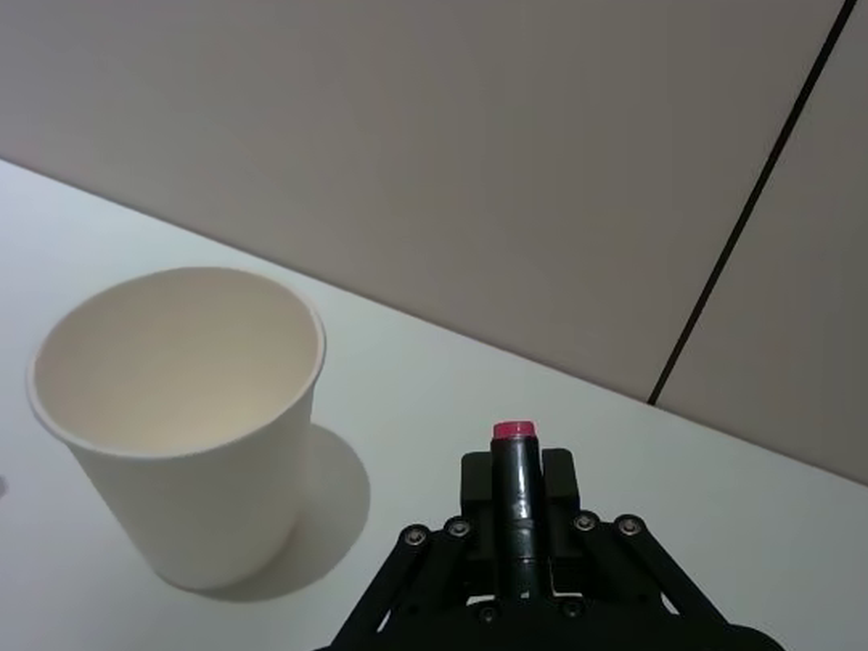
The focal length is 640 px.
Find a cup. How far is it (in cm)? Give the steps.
Location: (174, 383)
Edges: (116, 287), (295, 520)
Size in pixels = sqrt((295 - 116)**2 + (520 - 287)**2) = 294 px
Actual size ~ 11.6 cm
Depth = focal length * actual size / size in pixels = 640 * 11.6 / 294 = 25.3 cm
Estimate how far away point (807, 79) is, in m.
0.252
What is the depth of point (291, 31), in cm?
31.9
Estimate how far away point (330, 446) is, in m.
0.322
